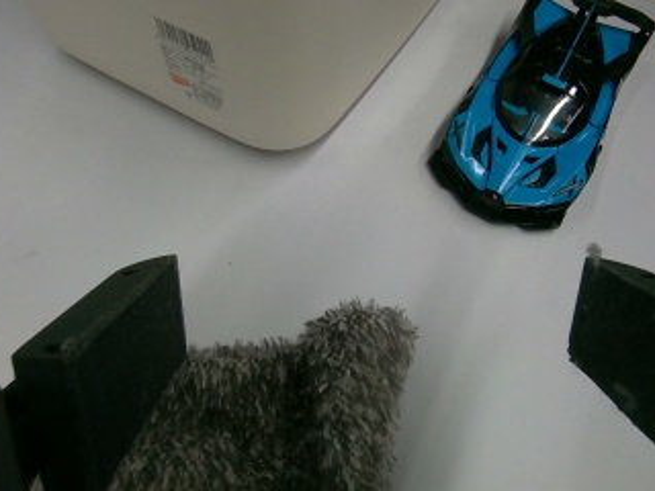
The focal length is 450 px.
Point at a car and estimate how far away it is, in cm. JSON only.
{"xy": [514, 158], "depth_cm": 19.8}
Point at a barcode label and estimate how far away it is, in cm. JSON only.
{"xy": [197, 46], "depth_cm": 16.6}
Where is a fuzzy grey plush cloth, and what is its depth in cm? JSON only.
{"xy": [275, 414], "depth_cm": 12.3}
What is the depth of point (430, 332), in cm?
17.9
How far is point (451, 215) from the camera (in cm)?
20.6
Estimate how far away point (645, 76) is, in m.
0.264
